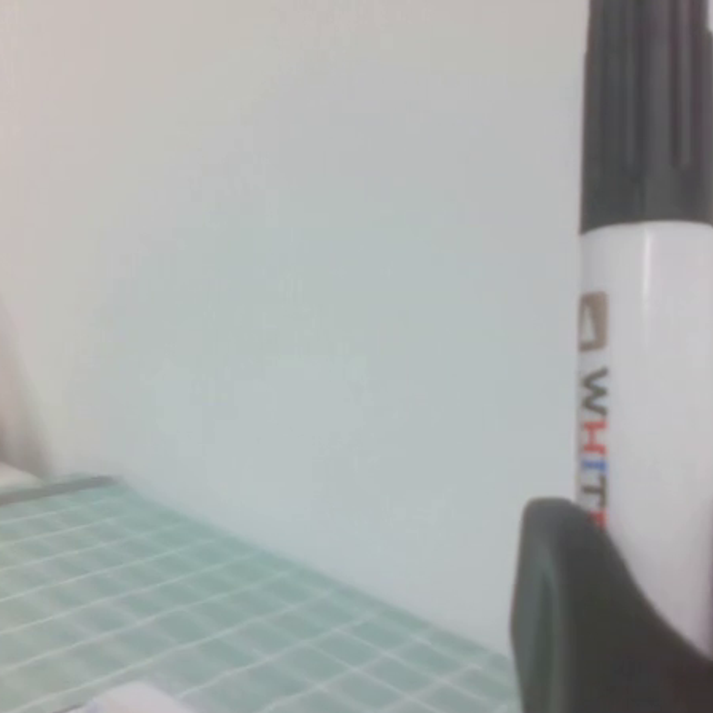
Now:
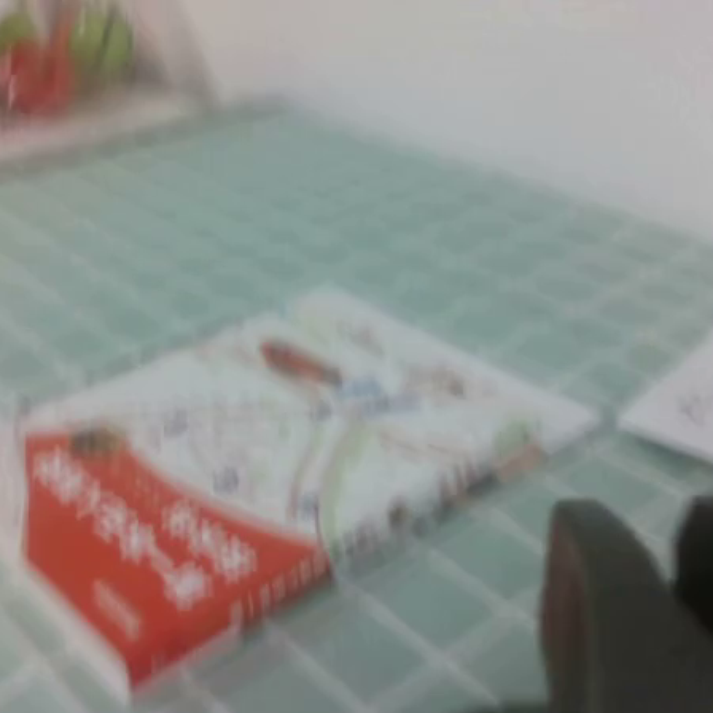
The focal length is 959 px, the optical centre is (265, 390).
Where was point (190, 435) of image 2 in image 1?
out of view
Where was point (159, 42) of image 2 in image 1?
[2, 417]
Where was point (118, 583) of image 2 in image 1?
out of view
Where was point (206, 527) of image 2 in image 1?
out of view
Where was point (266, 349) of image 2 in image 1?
out of view
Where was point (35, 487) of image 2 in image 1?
out of view
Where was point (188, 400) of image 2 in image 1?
out of view
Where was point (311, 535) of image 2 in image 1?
out of view
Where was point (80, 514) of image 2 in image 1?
out of view
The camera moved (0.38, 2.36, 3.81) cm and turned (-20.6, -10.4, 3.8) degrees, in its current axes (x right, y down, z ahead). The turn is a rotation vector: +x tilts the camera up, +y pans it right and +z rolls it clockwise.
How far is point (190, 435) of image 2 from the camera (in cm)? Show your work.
Same point in image 1: out of view, so can't triangulate
Depth by eye ≈ 47.0 cm
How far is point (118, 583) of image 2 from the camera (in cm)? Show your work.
Same point in image 1: out of view, so can't triangulate
Depth by eye ≈ 38.2 cm
